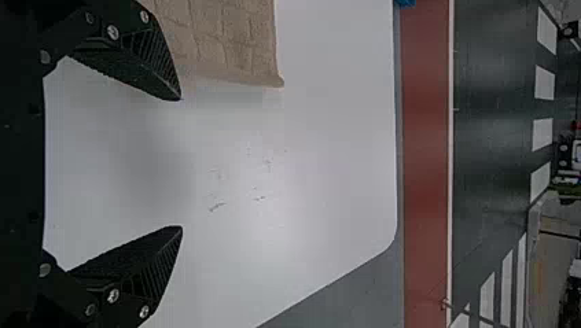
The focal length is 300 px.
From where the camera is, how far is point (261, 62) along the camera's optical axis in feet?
0.957

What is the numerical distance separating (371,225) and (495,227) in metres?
4.286

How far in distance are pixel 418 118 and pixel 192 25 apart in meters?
2.299

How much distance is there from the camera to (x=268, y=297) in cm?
32.4

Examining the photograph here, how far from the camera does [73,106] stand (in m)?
0.201

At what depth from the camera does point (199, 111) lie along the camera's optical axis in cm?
26.0

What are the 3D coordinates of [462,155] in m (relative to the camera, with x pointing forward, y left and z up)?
(2.900, -1.691, 0.082)

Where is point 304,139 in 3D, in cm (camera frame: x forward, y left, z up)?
(34.6, -1.6, 2.9)

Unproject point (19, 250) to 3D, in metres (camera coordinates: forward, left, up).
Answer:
(0.096, 0.087, -0.028)

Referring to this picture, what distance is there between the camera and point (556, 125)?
6838 millimetres

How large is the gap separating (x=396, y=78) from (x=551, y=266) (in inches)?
287.76

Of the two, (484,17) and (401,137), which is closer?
(401,137)

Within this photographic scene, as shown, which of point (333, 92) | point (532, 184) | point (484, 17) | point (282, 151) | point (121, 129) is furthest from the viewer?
point (532, 184)

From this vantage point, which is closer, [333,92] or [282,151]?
[282,151]

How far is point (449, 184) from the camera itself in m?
2.736

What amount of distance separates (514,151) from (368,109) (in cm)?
502.4

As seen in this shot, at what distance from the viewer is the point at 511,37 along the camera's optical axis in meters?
3.928

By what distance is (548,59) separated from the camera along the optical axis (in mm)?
5755

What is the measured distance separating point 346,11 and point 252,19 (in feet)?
0.527

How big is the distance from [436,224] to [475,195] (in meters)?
1.019

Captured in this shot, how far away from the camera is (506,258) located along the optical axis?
167.86 inches

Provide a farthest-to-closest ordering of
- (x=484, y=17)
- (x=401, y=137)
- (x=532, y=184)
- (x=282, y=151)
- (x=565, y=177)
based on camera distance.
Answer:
1. (x=565, y=177)
2. (x=532, y=184)
3. (x=484, y=17)
4. (x=401, y=137)
5. (x=282, y=151)

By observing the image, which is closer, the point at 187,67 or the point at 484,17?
the point at 187,67
